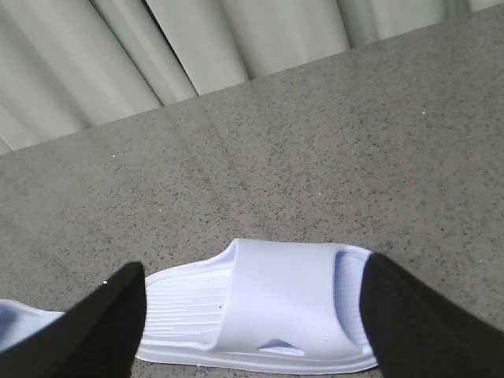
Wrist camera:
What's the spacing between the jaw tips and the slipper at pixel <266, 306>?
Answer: The gap is 0.159 m.
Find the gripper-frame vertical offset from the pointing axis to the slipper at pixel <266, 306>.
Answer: Shift 0.104 m down.
